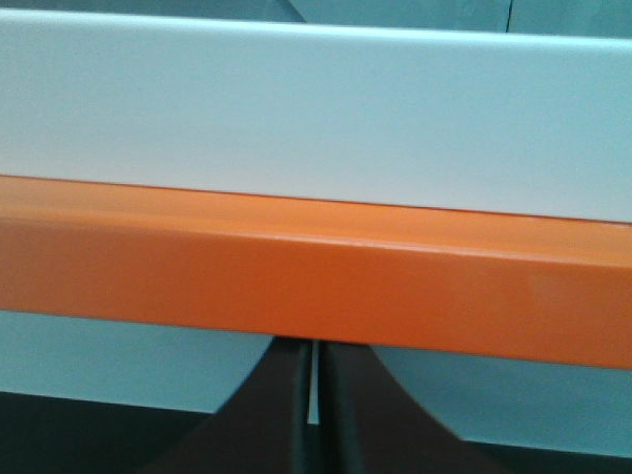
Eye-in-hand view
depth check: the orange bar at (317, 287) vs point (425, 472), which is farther The orange bar at (317, 287).
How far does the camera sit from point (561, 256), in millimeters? Around 95 millimeters.
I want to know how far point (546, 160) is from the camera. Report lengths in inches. Around 4.2 inches.
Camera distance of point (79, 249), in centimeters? Around 10.2 centimeters.
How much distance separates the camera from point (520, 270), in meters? Around 0.094 meters.
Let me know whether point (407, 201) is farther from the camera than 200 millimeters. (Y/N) N.
